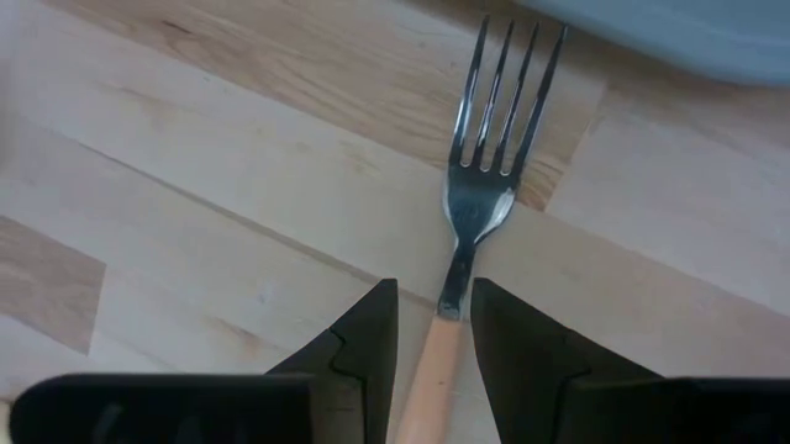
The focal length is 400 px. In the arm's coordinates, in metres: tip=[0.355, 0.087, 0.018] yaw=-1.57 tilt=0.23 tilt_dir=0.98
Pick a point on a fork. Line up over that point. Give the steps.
Fork: at (475, 185)
Going straight down, the gripper lands at: (443, 258)
Gap right in the picture ≈ 0.009 m
Gap up in the picture ≈ 0.025 m
Picture right, in the arm's axes = (cos(yaw), sin(yaw)) = (cos(-1.57), sin(-1.57)) = (0.001, -1.000)
Picture up, in the arm's axes = (-sin(yaw), cos(yaw)) = (1.000, 0.001)
Move = gap right × picture right + gap up × picture up = 0.009 × (0.001, -1.000) + 0.025 × (1.000, 0.001) = (0.025, -0.009) m
Goal = tip + move = (0.355, 0.087) + (0.025, -0.009) = (0.380, 0.078) m
Distance to move = √(0.025² + (-0.009)²) = 0.027 m
Lined up before moving (within 0.02 m)? 0.027 ≥ 0.02, so no
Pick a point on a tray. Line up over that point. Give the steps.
Tray: at (691, 36)
Going straight down, the gripper lands at: (443, 258)
Gap right in the picture ≈ 0.057 m
Gap up in the picture ≈ 0.065 m
Picture right, in the arm's axes = (cos(yaw), sin(yaw)) = (cos(-1.57), sin(-1.57)) = (0.001, -1.000)
Picture up, in the arm's axes = (-sin(yaw), cos(yaw)) = (1.000, 0.001)
Move = gap right × picture right + gap up × picture up = 0.057 × (0.001, -1.000) + 0.065 × (1.000, 0.001) = (0.065, -0.057) m
Goal = tip + move = (0.355, 0.087) + (0.065, -0.057) = (0.420, 0.030) m
Distance to move = √(0.065² + (-0.057)²) = 0.086 m
Lined up before moving (within 0.02 m)? 0.086 ≥ 0.02, so no
